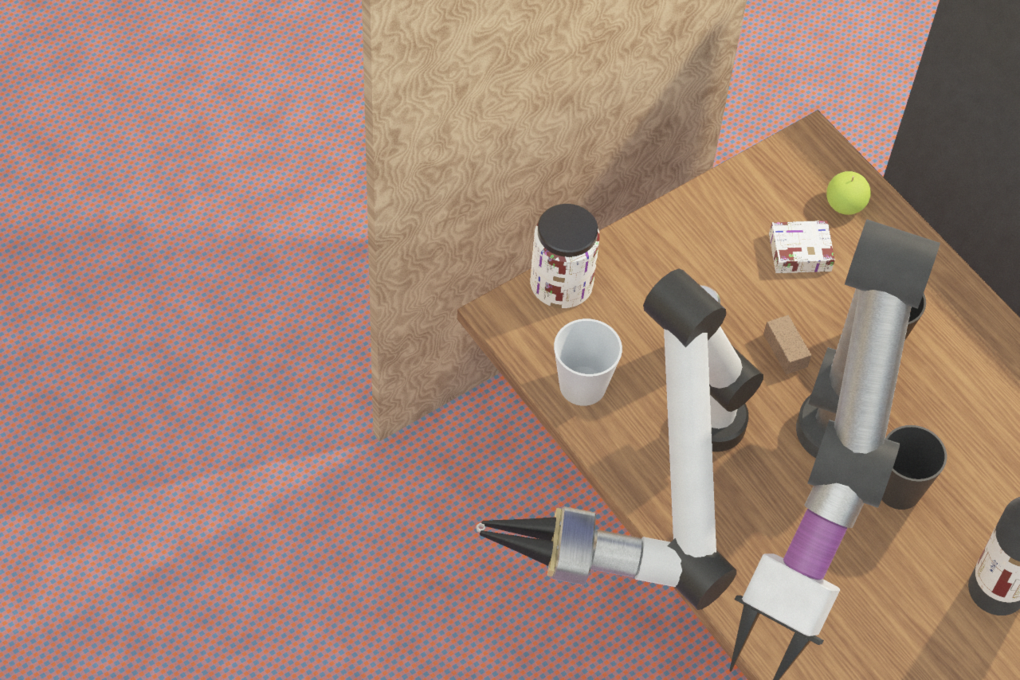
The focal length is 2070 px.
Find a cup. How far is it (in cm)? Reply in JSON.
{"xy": [913, 466], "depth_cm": 277.6}
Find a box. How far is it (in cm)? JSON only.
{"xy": [787, 344], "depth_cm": 286.3}
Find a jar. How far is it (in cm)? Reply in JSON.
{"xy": [564, 255], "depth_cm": 281.2}
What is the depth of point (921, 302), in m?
2.842
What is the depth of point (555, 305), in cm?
290.8
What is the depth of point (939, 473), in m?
2.683
